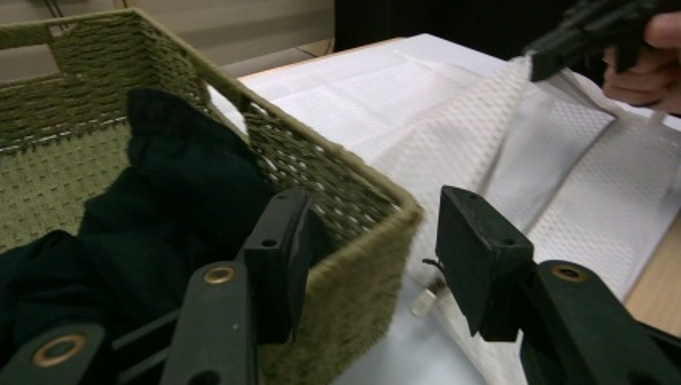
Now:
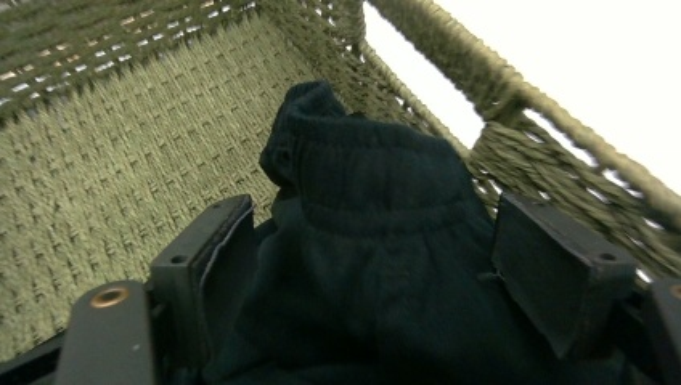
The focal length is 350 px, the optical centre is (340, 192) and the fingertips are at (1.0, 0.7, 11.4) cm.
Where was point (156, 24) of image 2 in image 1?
[93, 112]
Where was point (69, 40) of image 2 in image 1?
[25, 117]
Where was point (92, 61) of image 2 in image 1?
[38, 133]
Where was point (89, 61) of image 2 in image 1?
[36, 133]
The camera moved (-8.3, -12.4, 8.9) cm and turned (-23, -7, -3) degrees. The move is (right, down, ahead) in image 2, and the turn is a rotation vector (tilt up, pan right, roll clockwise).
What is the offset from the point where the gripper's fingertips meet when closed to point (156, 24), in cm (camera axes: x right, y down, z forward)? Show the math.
In image 1: (93, 112)
Lens distortion: small
Corrected for the turn = (93, 112) rotated by (23, 7, 3) degrees = (120, -61)
Parallax in y = -61 - 24 = -85 px
Pixels from centre = -61 - 192 = -253 px
Depth = (focal length * move down - pixels from centre * move ahead) / parallax = (350 * (-12.4) - (-253) * 8.9) / (-85) = (-4340 - (-2251.7)) / (-85) = -2088.3 / (-85) = 24.6 cm
Right of the camera ≈ -13.1 cm
Down from the camera ≈ -12.0 cm
From the fingertips = (right, down, depth) - fingertips = (-13.1, -12.0, 24.6) - (1.0, 0.7, 11.4) = (-14.1, -12.7, 13.2) cm
Is that point where the fingertips would close? no
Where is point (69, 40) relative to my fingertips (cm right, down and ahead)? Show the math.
In image 1: (25, 117)
Lens distortion: small
Corrected for the turn = (25, 117) rotated by (23, 7, 3) degrees = (54, -54)
Parallax in y = -54 - 40 = -94 px
Pixels from centre = -54 - 192 = -246 px
Depth = (focal length * move down - pixels from centre * move ahead) / parallax = (350 * (-12.4) - (-246) * 8.9) / (-94) = (-4340 - (-2189.4)) / (-94) = -2150.6 / (-94) = 22.9 cm
Right of the camera ≈ -18.0 cm
Down from the camera ≈ -10.1 cm
From the fingertips = (right, down, depth) - fingertips = (-18.0, -10.1, 22.9) - (1.0, 0.7, 11.4) = (-19.0, -10.8, 11.5) cm
Is that point where the fingertips would close? no
